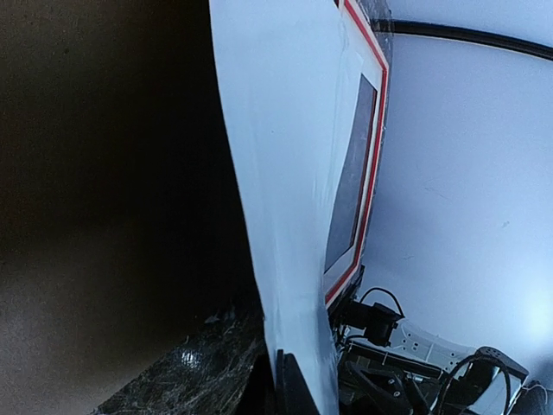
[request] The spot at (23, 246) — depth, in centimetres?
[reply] 8.4 cm
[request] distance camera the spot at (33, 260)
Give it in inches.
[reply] 3.5 in
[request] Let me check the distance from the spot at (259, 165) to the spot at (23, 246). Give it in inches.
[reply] 6.1 in
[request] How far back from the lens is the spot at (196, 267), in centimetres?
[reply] 17.9 cm
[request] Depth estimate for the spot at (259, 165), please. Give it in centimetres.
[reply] 20.5 cm
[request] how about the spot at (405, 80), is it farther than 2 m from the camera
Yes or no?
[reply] no
